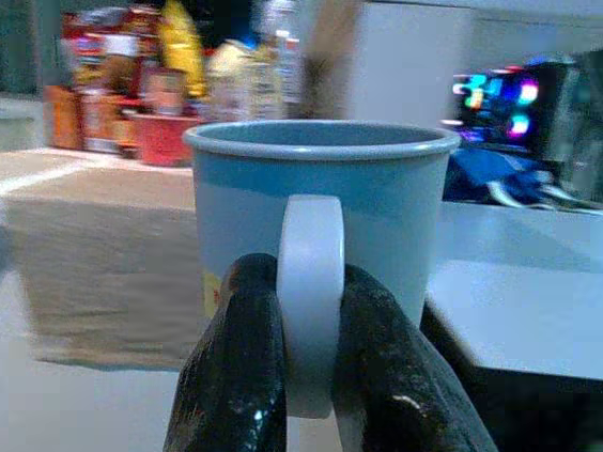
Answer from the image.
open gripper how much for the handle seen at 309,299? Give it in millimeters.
10 mm.
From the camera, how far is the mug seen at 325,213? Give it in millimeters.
89 mm.
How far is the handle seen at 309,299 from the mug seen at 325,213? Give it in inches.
0.9 in.
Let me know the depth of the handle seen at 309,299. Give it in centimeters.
7.5 cm.
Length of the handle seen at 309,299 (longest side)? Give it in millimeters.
46 mm.
